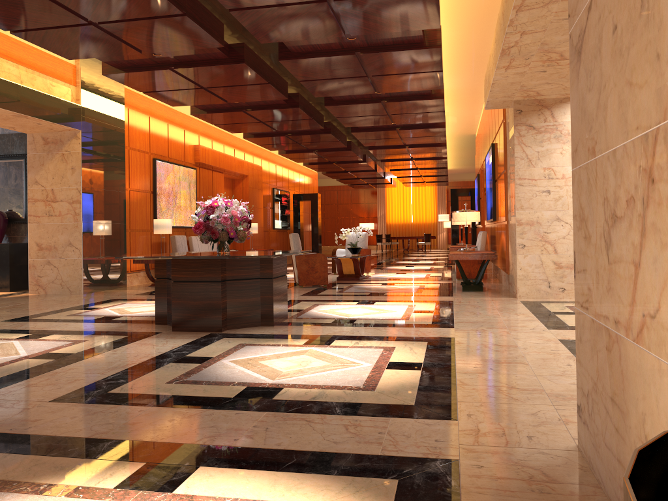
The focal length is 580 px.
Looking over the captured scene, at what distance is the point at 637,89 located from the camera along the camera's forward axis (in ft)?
5.35

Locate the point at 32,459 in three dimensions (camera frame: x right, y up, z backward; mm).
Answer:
(-1275, -983, -2448)

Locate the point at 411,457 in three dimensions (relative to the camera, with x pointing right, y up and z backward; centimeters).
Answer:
(32, -95, -240)

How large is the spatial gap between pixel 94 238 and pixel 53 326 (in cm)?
405

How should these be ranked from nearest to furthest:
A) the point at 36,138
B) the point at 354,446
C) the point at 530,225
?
the point at 354,446 < the point at 530,225 < the point at 36,138

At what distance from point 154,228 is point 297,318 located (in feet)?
18.0

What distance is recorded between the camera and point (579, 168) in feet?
7.78

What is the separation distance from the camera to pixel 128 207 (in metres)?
11.1

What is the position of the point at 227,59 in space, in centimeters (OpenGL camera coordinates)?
(-146, 230, -794)

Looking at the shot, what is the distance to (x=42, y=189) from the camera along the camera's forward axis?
980 centimetres

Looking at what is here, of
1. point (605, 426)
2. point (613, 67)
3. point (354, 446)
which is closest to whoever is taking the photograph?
point (613, 67)

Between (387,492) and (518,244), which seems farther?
(518,244)

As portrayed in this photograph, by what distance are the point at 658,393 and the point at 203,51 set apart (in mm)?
7192

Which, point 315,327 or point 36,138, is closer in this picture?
point 315,327

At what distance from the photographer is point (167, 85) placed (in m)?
8.94

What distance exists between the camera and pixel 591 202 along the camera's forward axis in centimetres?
219

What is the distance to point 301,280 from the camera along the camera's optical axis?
33.0 feet

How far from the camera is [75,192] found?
967 cm

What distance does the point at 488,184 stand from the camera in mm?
12046

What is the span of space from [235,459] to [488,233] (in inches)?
444

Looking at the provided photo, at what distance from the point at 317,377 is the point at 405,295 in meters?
4.93

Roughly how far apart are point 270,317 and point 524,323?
256cm

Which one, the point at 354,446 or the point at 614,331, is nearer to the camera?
the point at 614,331
